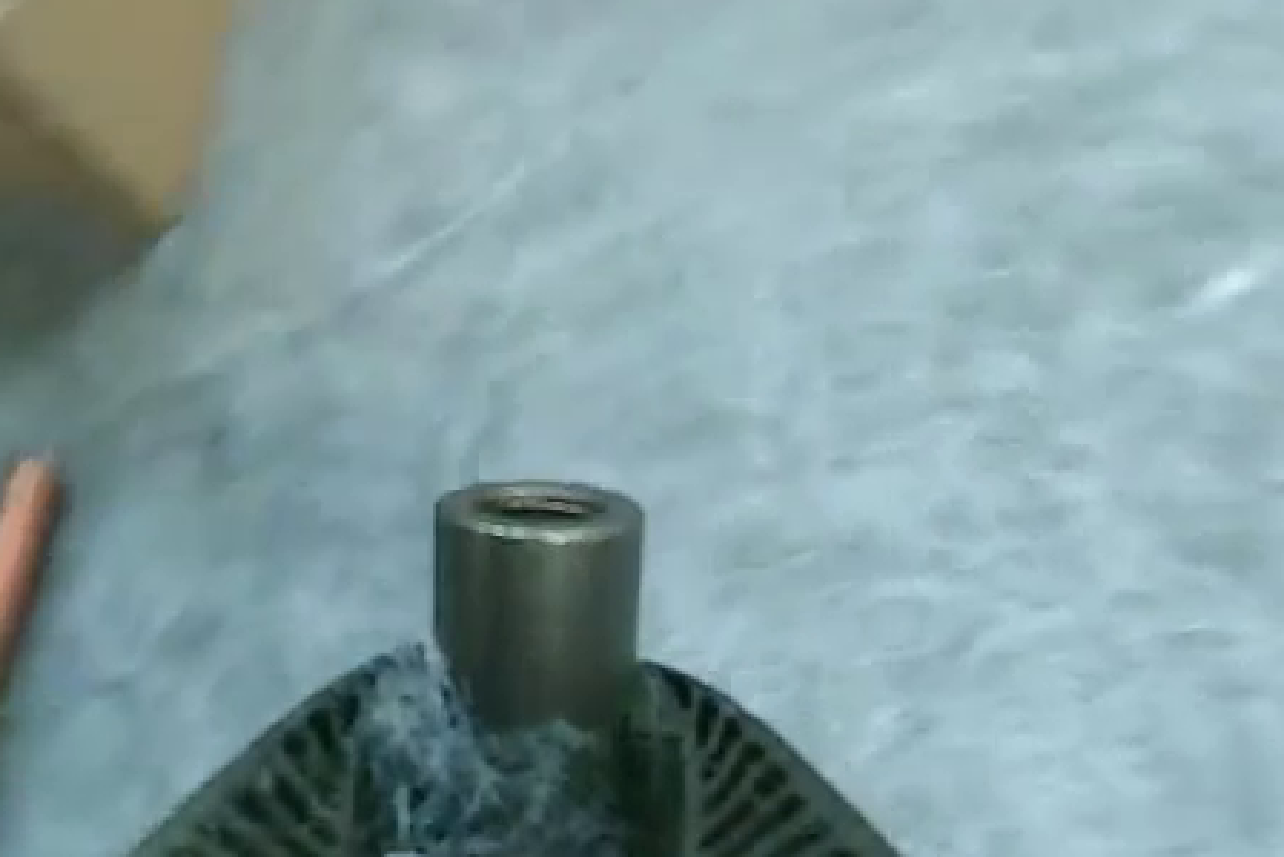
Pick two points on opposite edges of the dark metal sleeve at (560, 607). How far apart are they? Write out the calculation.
Real size: about 1.7 cm
Edge pixels: (433, 601), (636, 611)
Size in pixels = sqrt((636 - 433)^2 + (611 - 601)^2) = 203 px
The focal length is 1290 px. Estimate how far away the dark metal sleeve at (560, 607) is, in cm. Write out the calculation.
Depth = focal length * real size / size in pixels = 1290 * 1.7 / 203 = 10.8 cm
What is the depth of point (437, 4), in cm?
19.3
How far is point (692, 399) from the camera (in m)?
0.17
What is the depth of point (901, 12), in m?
0.18
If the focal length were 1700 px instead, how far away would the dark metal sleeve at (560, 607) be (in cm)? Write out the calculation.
Depth = focal length * real size / size in pixels = 1700 * 1.7 / 203 = 14.2 cm
